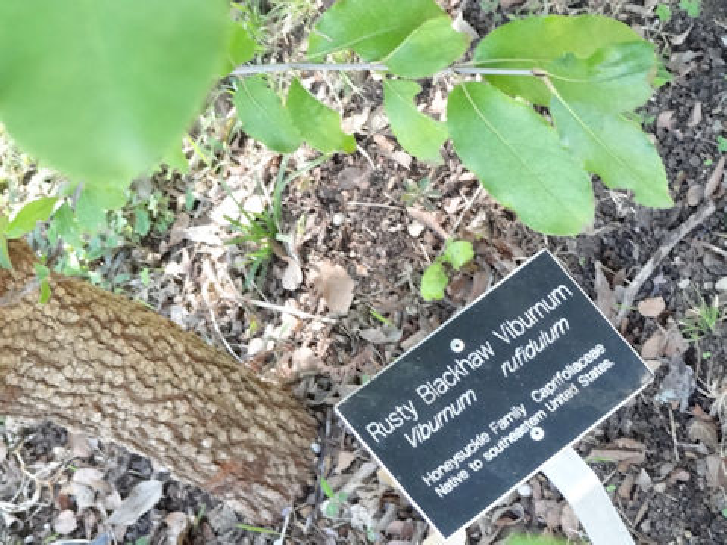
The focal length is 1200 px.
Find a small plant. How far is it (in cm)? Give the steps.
Position in the image: (439, 270)
Edges: (423, 297), (467, 241)
Size in the image = √((467 − 423)² + (297 − 241)²) = 71 px
True size ≈ 4.6 cm
Distance from the camera = focal length × true size ÷ size in the image = 1200 × 4.6 ÷ 71 = 77.7 cm
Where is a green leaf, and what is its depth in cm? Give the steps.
Position in the image: (544, 47)
Edges: (477, 65), (626, 24)
Size in the image = √((626 − 477)² + (65 − 24)²) = 155 px
True size ≈ 6.3 cm
Distance from the camera = focal length × true size ÷ size in the image = 1200 × 6.3 ÷ 155 = 48.8 cm
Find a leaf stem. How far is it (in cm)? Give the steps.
Position in the image: (370, 68)
Edges: (237, 68), (536, 74)
Size in the image = √((536 − 237)² + (74 − 68)²) = 299 px
True size ≈ 13.2 cm
Distance from the camera = focal length × true size ÷ size in the image = 1200 × 13.2 ÷ 299 = 53.0 cm
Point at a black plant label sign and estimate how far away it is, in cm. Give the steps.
Position in the image: (494, 394)
Edges: (388, 470), (603, 318)
Size in the image = √((603 − 388)² + (470 − 318)²) = 263 px
True size ≈ 15.2 cm
Distance from the camera = focal length × true size ÷ size in the image = 1200 × 15.2 ÷ 263 = 69.4 cm
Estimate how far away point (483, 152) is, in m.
0.48
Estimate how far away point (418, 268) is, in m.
0.79
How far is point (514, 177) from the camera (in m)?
0.47
